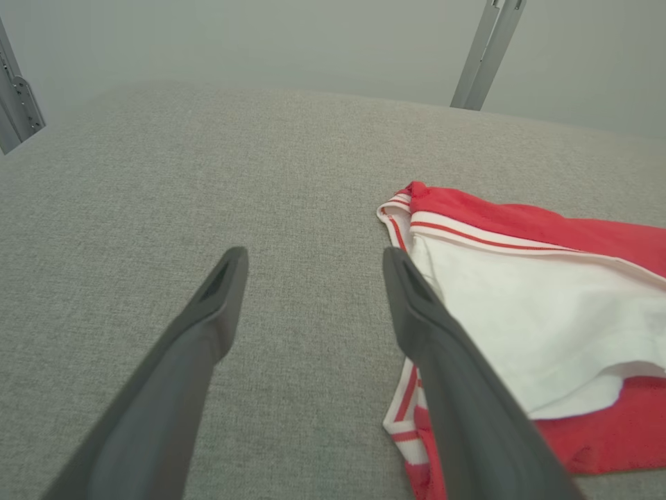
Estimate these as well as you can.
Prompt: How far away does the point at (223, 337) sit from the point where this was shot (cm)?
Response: 8.1

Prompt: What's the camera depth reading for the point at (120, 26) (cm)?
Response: 61.5

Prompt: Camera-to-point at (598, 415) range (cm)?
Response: 16.5

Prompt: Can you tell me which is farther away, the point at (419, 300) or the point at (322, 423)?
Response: point at (322, 423)

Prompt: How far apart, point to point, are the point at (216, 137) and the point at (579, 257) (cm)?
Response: 29.2

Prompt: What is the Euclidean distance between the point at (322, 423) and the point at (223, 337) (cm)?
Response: 10.1

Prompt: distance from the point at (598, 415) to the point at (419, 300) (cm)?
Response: 14.7

